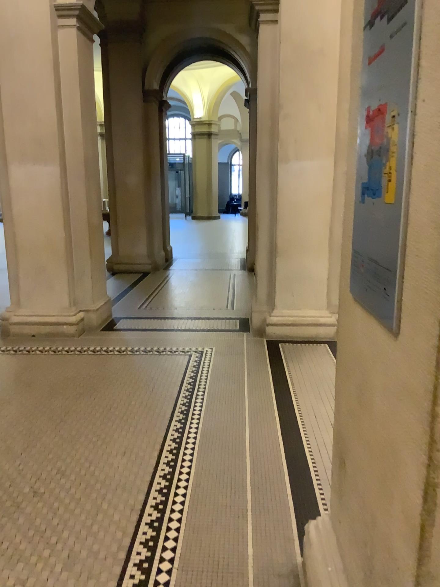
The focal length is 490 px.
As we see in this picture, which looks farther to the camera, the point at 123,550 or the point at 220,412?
the point at 220,412

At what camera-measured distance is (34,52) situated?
4613 millimetres

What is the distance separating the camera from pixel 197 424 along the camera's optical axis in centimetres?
313

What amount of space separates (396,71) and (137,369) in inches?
134

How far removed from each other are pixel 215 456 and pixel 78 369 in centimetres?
178

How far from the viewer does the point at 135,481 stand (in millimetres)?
2506

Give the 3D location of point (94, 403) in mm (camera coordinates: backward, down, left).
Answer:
(-3414, 815, 876)

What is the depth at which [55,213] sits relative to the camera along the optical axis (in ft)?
16.0

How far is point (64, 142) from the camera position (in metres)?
4.82

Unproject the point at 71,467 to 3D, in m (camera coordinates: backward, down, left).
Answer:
(-2.62, 0.97, 0.80)

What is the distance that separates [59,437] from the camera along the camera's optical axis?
9.65ft

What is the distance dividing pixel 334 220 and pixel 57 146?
9.30ft

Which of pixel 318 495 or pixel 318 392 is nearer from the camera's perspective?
pixel 318 495

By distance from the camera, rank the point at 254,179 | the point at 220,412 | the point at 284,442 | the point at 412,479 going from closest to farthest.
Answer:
the point at 412,479 < the point at 284,442 < the point at 220,412 < the point at 254,179

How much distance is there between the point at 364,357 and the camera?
1.35 m

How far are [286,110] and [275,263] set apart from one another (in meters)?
1.45

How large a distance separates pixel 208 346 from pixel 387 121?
366 centimetres

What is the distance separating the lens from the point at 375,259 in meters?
1.20

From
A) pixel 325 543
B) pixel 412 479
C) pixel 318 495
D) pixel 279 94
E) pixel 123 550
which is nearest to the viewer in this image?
pixel 412 479

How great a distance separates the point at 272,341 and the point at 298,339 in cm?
25

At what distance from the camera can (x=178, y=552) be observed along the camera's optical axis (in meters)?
2.03

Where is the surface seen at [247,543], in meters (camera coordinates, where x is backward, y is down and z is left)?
(-2.08, 1.09, -0.12)

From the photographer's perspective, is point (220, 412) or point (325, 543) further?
point (220, 412)
